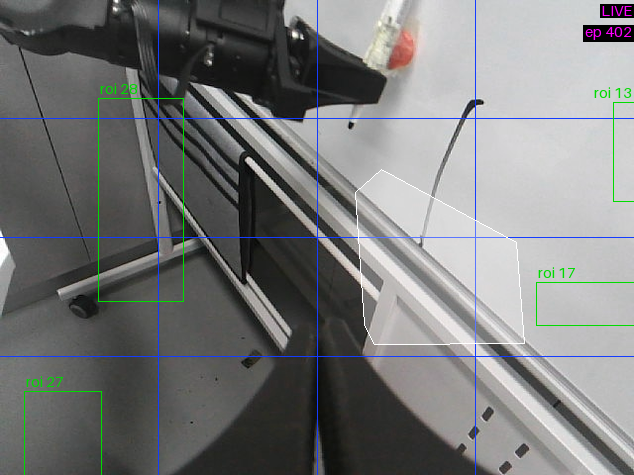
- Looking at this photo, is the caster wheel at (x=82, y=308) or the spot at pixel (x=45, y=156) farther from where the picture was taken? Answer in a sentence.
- That would be the caster wheel at (x=82, y=308).
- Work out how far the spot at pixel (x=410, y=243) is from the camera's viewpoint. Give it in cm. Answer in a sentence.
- I'd say 44.1 centimetres.
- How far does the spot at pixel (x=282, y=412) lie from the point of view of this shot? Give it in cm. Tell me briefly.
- About 7.5 centimetres from the camera.
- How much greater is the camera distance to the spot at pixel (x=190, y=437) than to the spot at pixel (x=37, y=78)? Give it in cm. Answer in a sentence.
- My estimate is 19.1 centimetres.
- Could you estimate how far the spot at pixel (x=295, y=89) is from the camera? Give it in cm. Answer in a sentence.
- Its depth is about 27.9 centimetres.
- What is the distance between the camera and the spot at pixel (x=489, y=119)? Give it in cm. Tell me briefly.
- About 32.7 centimetres from the camera.
